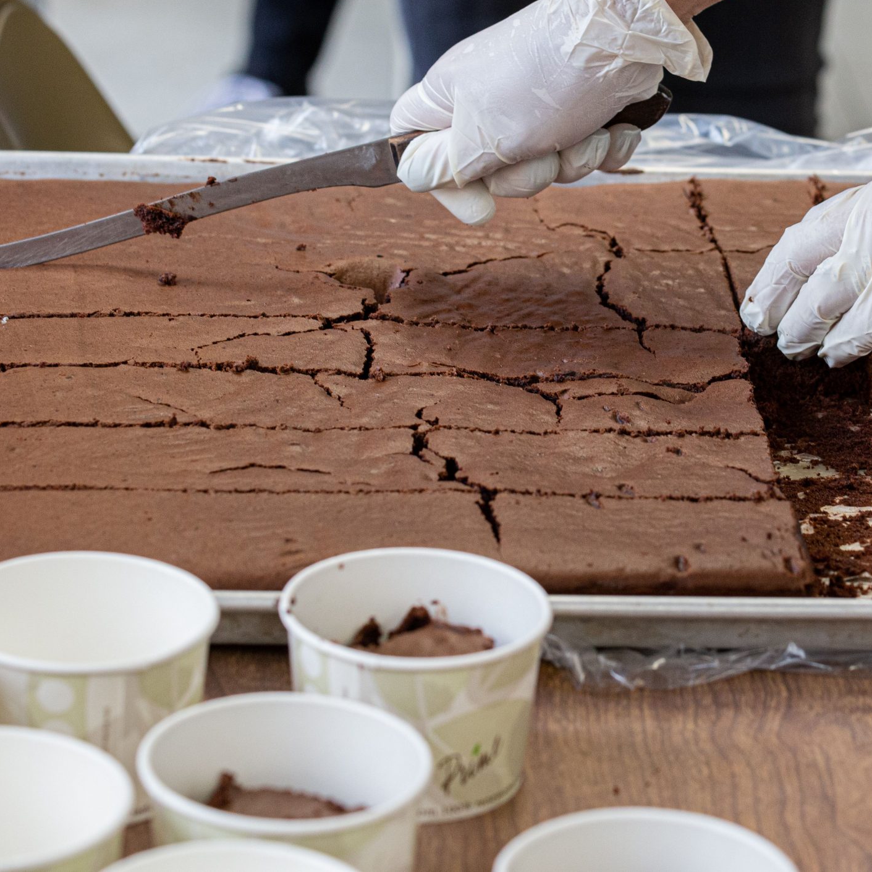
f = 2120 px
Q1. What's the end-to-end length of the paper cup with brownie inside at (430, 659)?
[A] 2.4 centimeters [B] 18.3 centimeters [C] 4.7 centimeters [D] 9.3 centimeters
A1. D

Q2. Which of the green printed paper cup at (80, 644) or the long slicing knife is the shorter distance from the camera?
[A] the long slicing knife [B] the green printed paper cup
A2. B

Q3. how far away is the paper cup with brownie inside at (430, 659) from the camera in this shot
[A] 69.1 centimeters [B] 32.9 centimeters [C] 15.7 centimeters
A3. A

